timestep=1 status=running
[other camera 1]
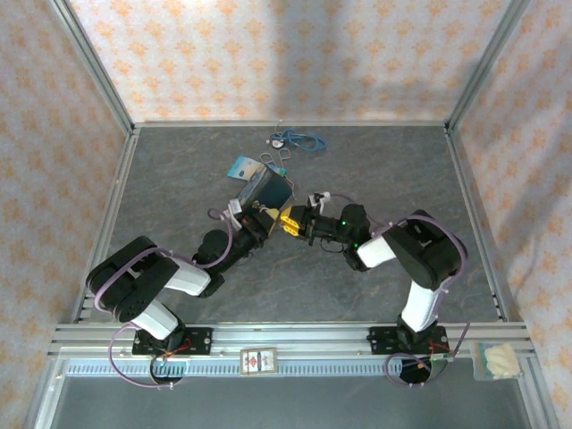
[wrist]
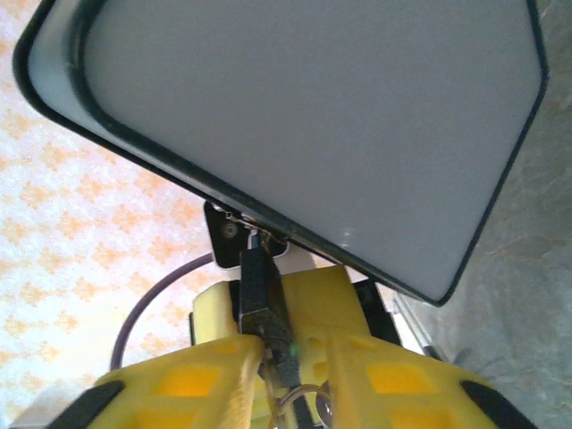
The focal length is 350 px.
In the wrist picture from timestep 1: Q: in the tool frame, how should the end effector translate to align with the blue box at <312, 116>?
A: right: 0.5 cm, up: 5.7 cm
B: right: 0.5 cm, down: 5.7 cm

A: right: 0.5 cm, up: 5.7 cm

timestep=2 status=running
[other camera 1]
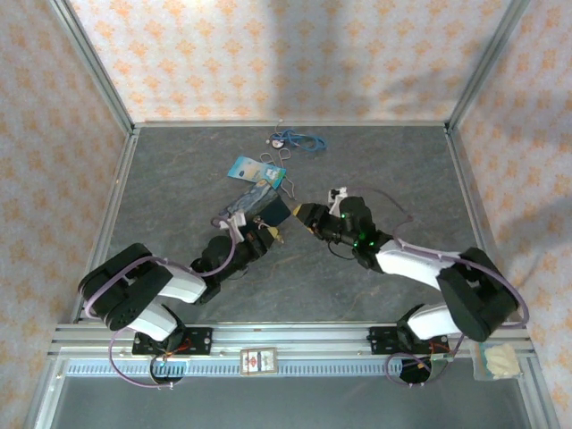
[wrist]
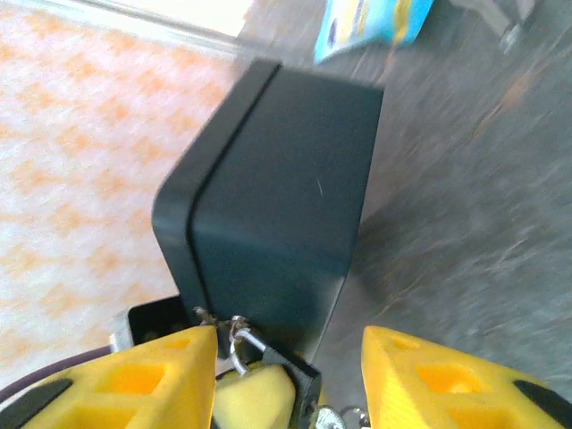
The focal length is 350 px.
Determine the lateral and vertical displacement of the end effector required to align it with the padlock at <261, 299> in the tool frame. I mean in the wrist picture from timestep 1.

left: 0.8 cm, up: 1.4 cm

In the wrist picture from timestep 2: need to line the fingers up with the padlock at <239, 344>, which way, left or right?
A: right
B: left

B: left

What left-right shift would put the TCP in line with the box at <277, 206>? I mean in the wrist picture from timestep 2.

left: 0.5 cm

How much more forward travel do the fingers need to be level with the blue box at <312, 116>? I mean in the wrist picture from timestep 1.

1.2 cm

